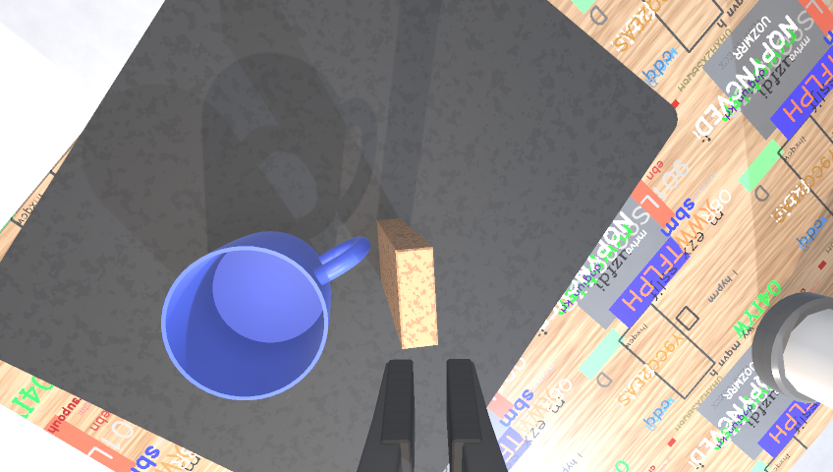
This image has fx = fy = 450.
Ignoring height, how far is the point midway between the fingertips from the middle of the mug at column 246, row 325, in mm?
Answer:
~79mm
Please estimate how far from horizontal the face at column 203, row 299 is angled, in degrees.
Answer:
~88°
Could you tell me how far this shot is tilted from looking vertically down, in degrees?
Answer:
~12°
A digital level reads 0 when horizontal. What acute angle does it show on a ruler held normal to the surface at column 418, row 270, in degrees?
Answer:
~90°
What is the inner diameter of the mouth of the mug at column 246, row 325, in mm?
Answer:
~79mm
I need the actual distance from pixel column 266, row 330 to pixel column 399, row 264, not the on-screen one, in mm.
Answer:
~164mm
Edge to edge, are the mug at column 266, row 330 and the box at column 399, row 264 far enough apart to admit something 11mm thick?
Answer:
no
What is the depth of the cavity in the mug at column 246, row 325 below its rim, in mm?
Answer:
~74mm
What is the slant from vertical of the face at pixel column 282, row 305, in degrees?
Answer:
~90°
